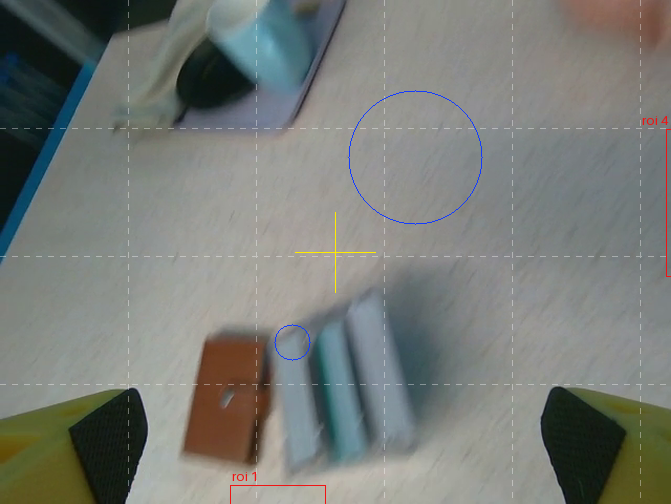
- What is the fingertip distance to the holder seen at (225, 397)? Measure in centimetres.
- Approximately 29.2 centimeters.
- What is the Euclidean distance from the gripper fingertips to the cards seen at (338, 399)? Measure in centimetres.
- Approximately 18.0 centimeters.
